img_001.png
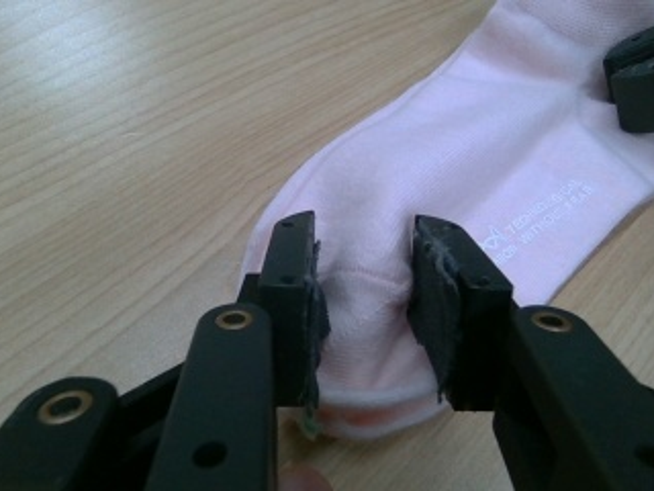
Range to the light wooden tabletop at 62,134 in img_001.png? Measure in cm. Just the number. 12.6
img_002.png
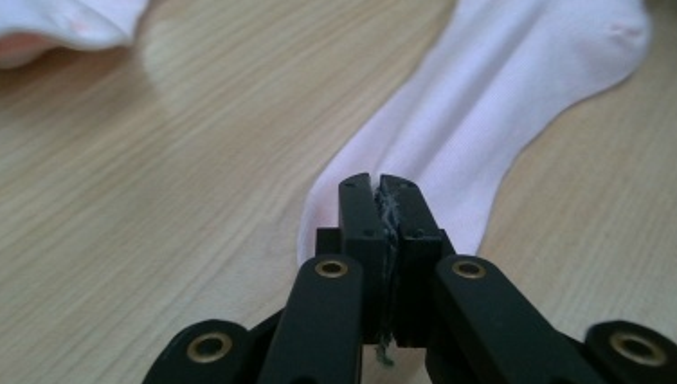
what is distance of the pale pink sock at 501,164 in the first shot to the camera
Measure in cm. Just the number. 12.3
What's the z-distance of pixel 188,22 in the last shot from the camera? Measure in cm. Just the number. 16.7
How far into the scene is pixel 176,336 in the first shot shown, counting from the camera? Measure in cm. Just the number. 10.3
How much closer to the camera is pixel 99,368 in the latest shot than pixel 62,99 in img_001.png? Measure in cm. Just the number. 3.1
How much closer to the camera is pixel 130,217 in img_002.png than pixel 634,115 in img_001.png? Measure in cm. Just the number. 2.2
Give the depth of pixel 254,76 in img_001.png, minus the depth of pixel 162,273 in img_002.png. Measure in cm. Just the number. 3.4
